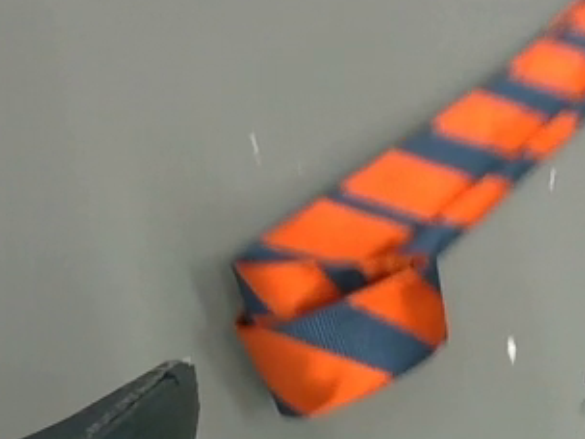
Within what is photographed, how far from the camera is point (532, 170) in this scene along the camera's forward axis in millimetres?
355

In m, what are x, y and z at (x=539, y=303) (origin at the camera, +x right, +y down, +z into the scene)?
(0.114, 0.038, 0.334)

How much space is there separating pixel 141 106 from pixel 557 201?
196mm

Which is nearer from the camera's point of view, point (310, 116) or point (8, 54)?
point (8, 54)

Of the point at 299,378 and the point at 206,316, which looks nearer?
the point at 299,378

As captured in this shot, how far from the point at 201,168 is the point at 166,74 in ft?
0.13

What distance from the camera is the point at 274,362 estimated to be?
0.26 meters

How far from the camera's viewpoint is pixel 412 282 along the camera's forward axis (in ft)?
0.90

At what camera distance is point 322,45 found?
1.107 feet

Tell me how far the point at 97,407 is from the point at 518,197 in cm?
27.0

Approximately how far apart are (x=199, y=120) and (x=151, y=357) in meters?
0.10

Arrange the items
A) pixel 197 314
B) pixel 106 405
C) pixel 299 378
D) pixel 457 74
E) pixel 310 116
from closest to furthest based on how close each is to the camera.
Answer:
pixel 106 405, pixel 299 378, pixel 197 314, pixel 310 116, pixel 457 74

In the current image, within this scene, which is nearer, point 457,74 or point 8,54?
point 8,54

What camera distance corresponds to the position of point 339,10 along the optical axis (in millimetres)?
345

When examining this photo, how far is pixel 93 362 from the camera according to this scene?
10.61 inches

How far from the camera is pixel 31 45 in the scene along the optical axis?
29.6cm

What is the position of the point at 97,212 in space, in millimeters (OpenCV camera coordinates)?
(-70, -2, 286)

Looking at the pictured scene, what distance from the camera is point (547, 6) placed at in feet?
1.27

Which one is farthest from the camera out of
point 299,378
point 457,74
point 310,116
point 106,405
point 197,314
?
point 457,74

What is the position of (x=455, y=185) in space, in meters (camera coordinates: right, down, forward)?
(0.072, -0.015, 0.327)

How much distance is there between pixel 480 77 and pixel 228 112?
0.13 m

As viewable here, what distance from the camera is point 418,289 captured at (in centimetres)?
27.6

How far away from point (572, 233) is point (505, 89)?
77 millimetres
